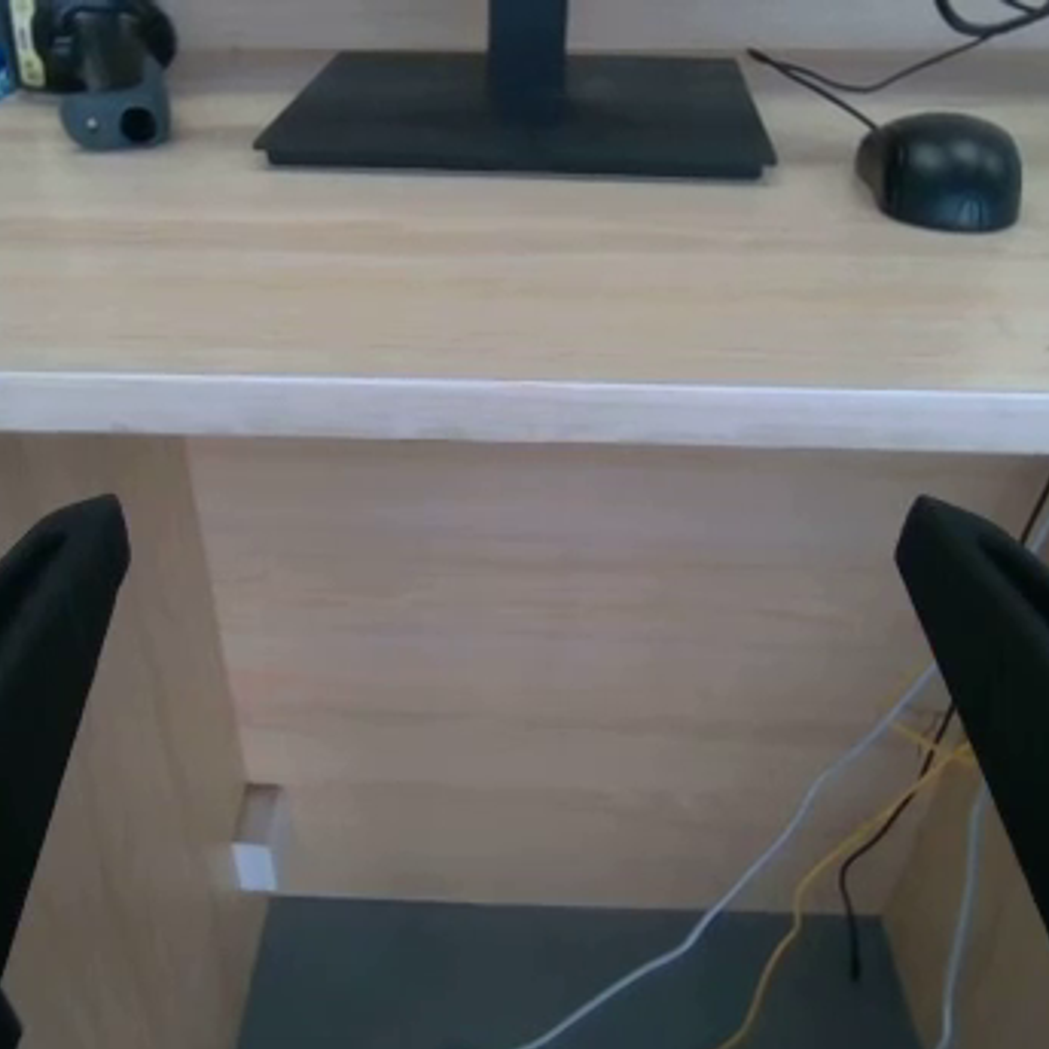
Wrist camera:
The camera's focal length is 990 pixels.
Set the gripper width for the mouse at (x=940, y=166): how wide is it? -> 6.1 cm
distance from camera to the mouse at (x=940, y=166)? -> 37.3 cm
